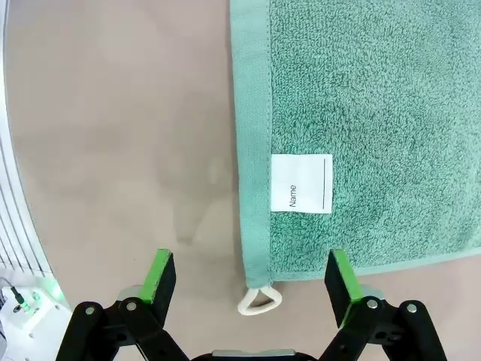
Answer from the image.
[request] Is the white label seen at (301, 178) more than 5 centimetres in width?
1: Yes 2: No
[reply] 2
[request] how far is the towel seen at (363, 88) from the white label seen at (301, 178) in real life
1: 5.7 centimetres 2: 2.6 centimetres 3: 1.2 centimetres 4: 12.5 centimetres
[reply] 1
